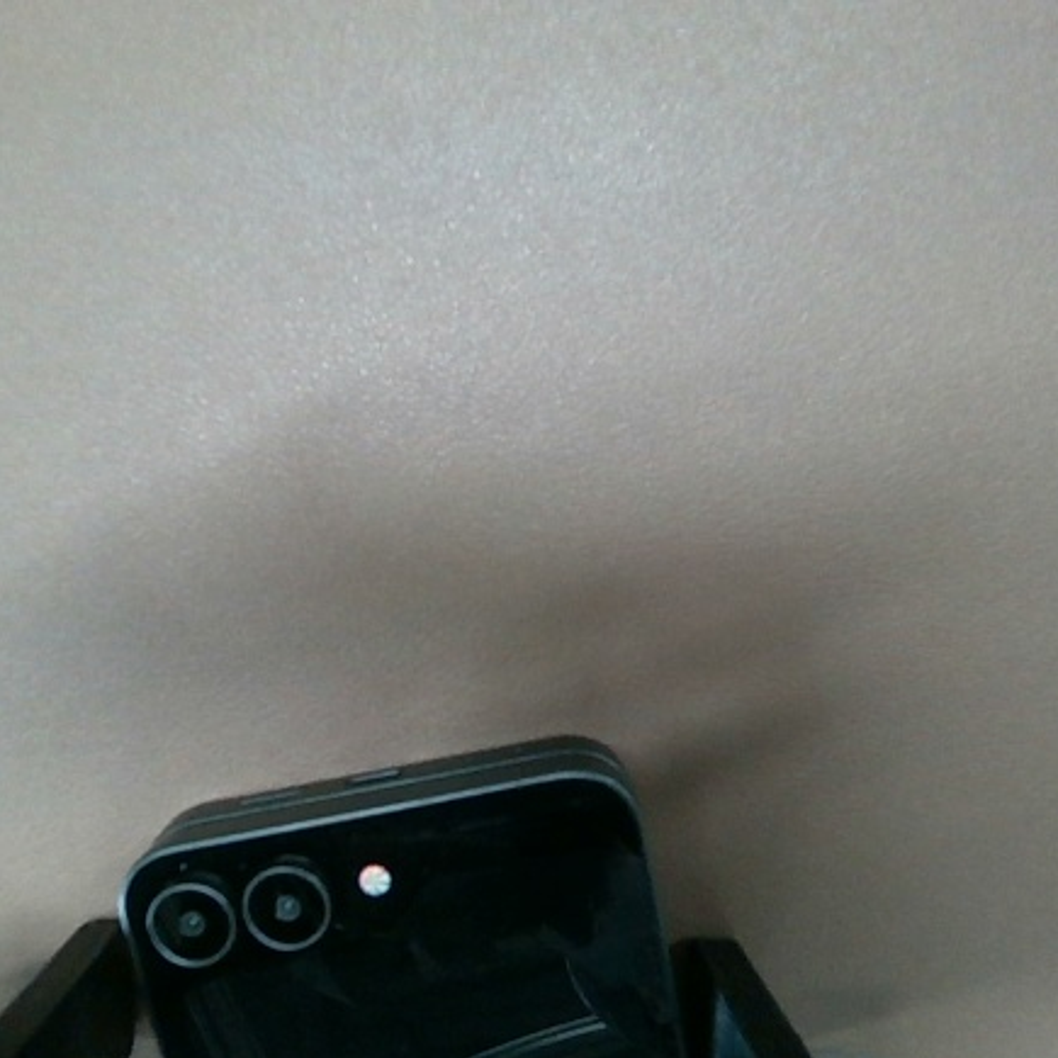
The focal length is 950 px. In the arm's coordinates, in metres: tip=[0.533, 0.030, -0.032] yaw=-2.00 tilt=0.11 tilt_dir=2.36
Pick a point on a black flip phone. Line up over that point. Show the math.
Black flip phone: pixel (414, 974)
Going straight down, the gripper lands at: (410, 950)
Gap right in the image ≈ 0.004 m
Gap up in the image ≈ 0.020 m (measured in the arm's xy plane; from this camera angle, the point appears below the landing spot)
Image right, in the arm's axes = (cos(yaw), sin(yaw)) = (cos(-2.00), sin(-2.00)) = (-0.416, -0.909)
Image up, in the arm's axes = (-sin(yaw), cos(yaw)) = (0.909, -0.416)
Move = gap right × image right + gap up × image up = 0.004 × (-0.416, -0.909) + 0.020 × (0.909, -0.416) = (0.017, -0.012) m
Target = tip + move = (0.533, 0.030) + (0.017, -0.012) = (0.550, 0.018) m
Distance to move = √(0.017² + (-0.012)²) = 0.021 m
Lined up to begin with (within 0.02 m)? 0.021 ≥ 0.02, so no
